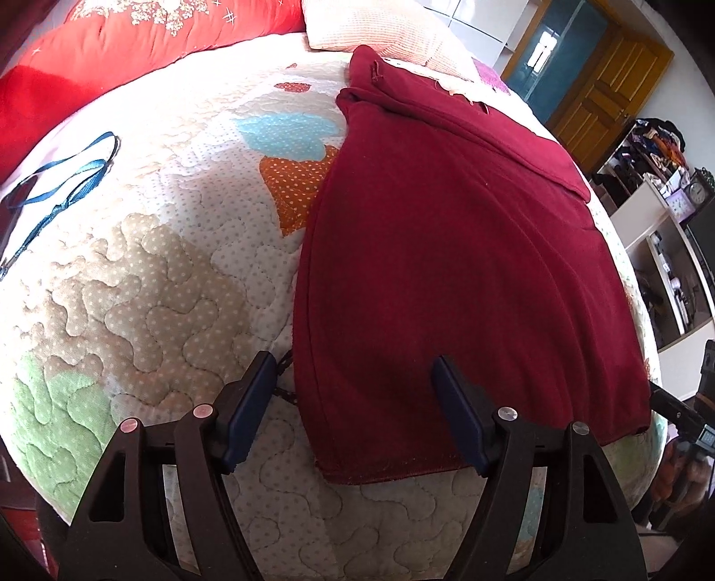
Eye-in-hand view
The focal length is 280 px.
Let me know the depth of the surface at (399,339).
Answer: 121mm from the camera.
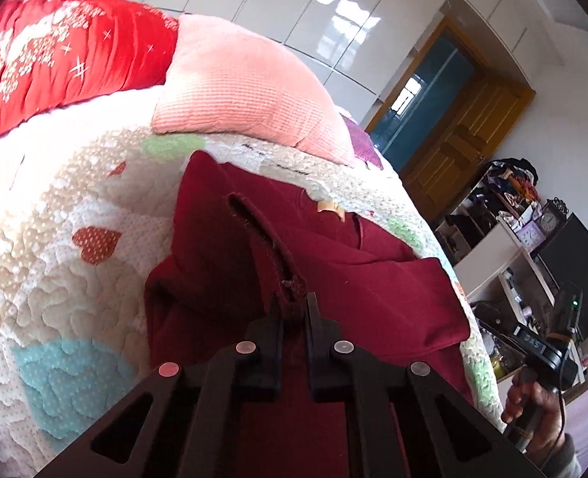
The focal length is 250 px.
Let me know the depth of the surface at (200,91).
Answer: 285mm from the camera.
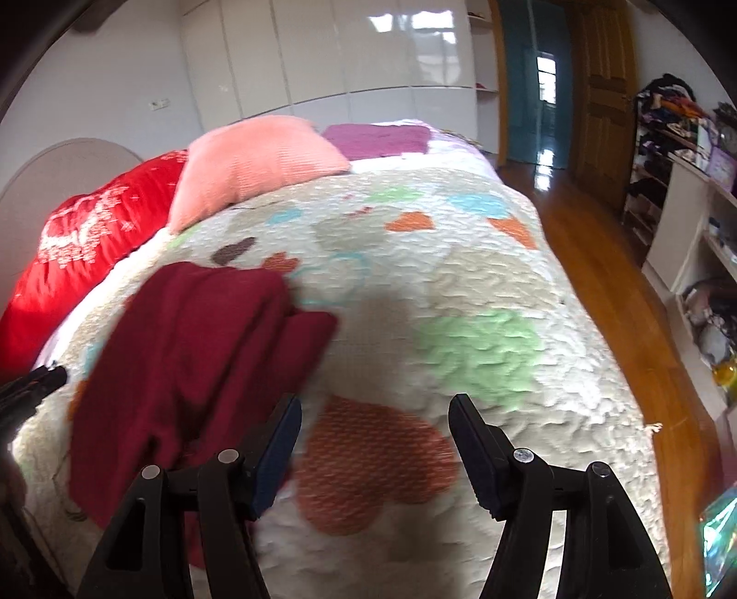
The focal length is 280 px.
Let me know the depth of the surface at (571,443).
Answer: 137mm from the camera.
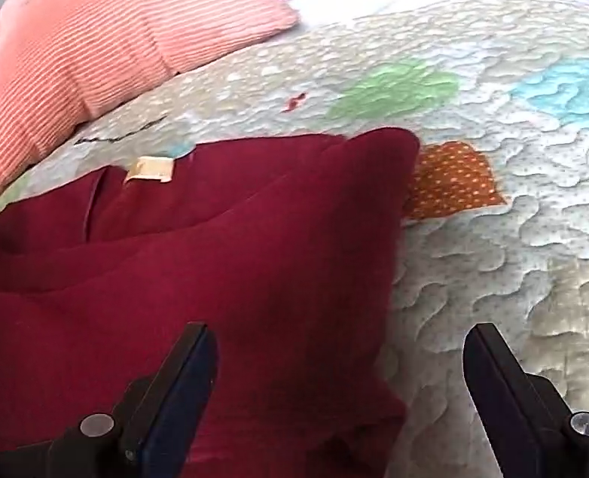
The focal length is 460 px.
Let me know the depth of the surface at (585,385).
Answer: 140mm from the camera.
